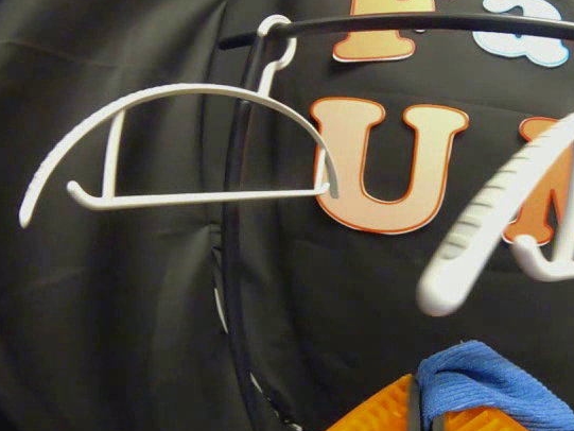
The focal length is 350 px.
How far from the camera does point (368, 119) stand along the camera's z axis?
0.661m

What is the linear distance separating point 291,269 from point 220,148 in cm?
37.7

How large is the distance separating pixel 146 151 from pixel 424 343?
0.793m

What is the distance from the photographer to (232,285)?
0.326 metres

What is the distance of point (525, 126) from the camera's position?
1.794ft

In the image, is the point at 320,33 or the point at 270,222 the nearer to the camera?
the point at 320,33

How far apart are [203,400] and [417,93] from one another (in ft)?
3.244

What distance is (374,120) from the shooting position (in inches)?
25.92

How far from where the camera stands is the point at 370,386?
0.812 metres

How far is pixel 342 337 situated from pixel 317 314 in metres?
0.090

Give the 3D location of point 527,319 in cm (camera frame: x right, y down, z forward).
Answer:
(53.0, 28.6, 60.3)

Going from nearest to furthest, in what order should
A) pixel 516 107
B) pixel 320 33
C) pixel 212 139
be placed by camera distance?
1. pixel 320 33
2. pixel 516 107
3. pixel 212 139

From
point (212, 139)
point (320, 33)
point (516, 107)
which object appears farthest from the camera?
point (212, 139)

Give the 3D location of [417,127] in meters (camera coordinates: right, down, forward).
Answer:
(0.254, -0.204, 0.628)

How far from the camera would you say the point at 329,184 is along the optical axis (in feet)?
1.495

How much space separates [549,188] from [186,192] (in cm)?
79.4

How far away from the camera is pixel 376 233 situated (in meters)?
0.713

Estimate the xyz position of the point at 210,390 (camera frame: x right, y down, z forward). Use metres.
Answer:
(-0.258, 0.507, 0.798)

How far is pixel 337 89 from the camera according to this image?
26.51 inches

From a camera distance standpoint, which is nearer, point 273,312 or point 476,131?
point 476,131

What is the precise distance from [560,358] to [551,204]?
473mm

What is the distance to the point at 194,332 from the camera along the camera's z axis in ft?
2.591

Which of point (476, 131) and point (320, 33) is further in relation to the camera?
point (476, 131)
